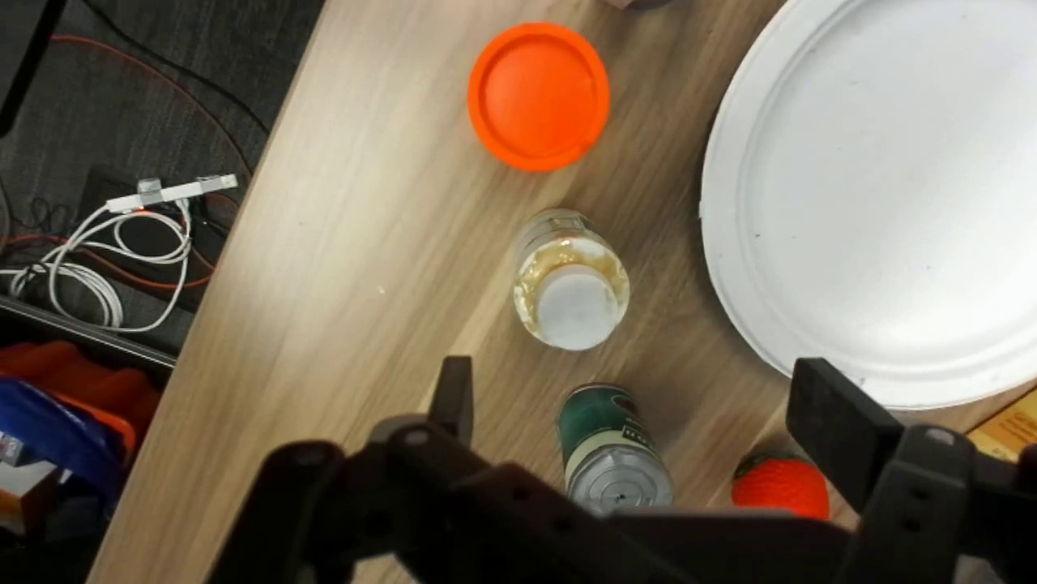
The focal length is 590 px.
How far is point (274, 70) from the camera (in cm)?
129.2
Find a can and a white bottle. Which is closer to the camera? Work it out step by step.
Can: at (617, 477), depth ≈ 24.6 cm
White bottle: at (570, 281), depth ≈ 19.0 cm
Depths: 19.0 < 24.6
Answer: white bottle
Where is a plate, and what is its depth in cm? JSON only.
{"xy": [869, 208], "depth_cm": 27.8}
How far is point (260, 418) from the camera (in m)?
0.31
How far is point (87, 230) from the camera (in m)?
1.39
